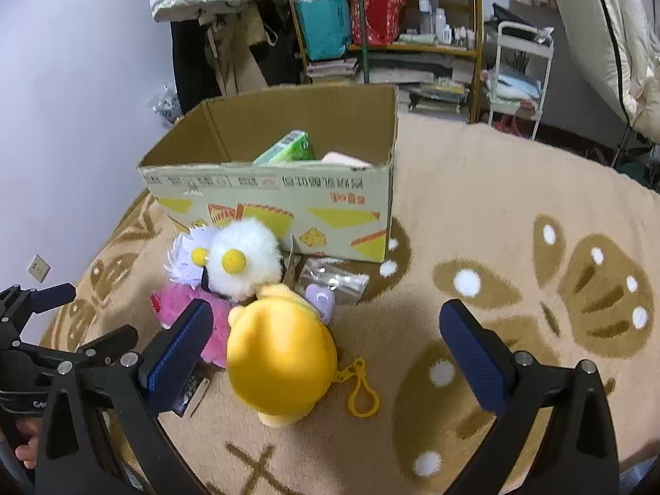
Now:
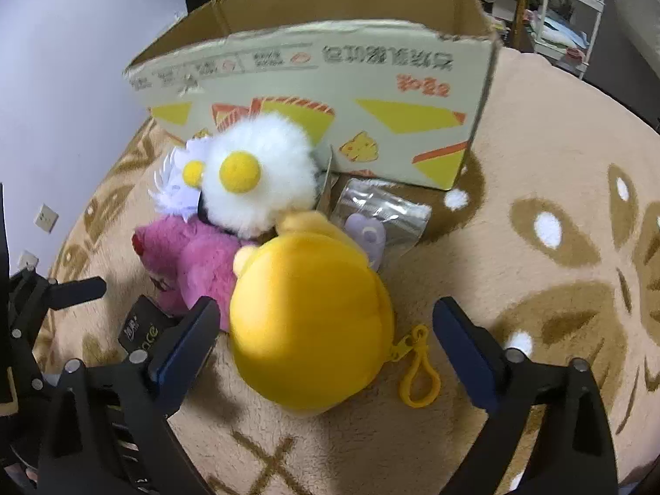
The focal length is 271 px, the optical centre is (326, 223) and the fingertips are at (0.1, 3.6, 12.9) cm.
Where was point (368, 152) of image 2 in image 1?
[319, 240]
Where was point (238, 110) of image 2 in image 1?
[227, 210]
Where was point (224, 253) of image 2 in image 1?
[221, 312]
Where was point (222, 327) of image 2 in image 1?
[220, 363]
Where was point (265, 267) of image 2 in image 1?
[248, 320]
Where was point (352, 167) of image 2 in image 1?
[310, 250]
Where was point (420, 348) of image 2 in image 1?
[360, 374]
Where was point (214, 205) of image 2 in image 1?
[215, 280]
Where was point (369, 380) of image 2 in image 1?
[322, 395]
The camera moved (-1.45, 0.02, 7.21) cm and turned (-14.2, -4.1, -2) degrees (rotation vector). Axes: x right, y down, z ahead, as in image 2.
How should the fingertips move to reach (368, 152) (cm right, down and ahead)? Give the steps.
Same point in image 1: (319, 240)
Lens distortion: small
Without the rotation = (319, 240) rotated by (14.2, 4.1, 2) degrees = (339, 172)
Shift in x = 339 − 368 = -29 px
Pixels from centre = 339 − 326 = 13 px
Depth = (focal length × move right − pixels from centre × move ahead) ÷ shift = (271 × (-1.45) − 13 × 7.21) ÷ (-29) = (-392.95 − 93.73) ÷ (-29) = -486.68 ÷ (-29) = 16.8 cm
Right of the camera ≈ 2.7 cm
Down from the camera ≈ -4.6 cm
From the fingertips = (right, down, depth) − fingertips = (2.7, -4.6, 16.8) − (0.1, 3.6, 12.9) = (2.6, -8.2, 3.9) cm
Would closing now pinch that exact spot? no
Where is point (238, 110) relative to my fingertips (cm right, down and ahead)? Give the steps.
Same point in image 1: (227, 210)
Lens distortion: too large to triangulate
Depth ≈ 15.6 cm
Right of the camera ≈ -5.6 cm
Down from the camera ≈ -7.2 cm
From the fingertips = (right, down, depth) − fingertips = (-5.6, -7.2, 15.6) − (0.1, 3.6, 12.9) = (-5.7, -10.8, 2.7) cm
Would closing now pinch that exact spot? no
